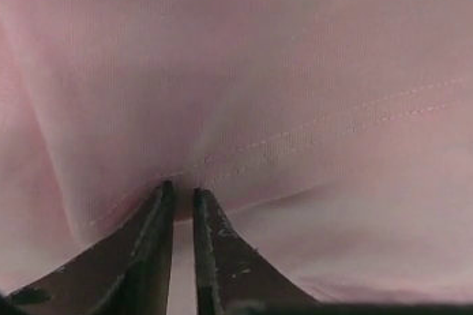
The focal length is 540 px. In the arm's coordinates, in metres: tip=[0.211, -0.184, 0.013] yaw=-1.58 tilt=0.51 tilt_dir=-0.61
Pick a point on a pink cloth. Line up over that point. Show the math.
Pink cloth: pixel (330, 15)
Going straight down, the gripper lands at: (179, 194)
Gap right in the picture ≈ 0.040 m
Gap up in the picture ≈ 0.049 m
Picture right, in the arm's axes = (cos(yaw), sin(yaw)) = (cos(-1.58), sin(-1.58)) = (-0.009, -1.000)
Picture up, in the arm's axes = (-sin(yaw), cos(yaw)) = (1.000, -0.009)
Move = gap right × picture right + gap up × picture up = 0.040 × (-0.009, -1.000) + 0.049 × (1.000, -0.009) = (0.049, -0.040) m
Goal = tip + move = (0.211, -0.184) + (0.049, -0.040) = (0.260, -0.224) m
Length of the move = √(0.049² + (-0.040)²) = 0.063 m
Lined up before moving (within 0.02 m)? 0.063 ≥ 0.02, so no
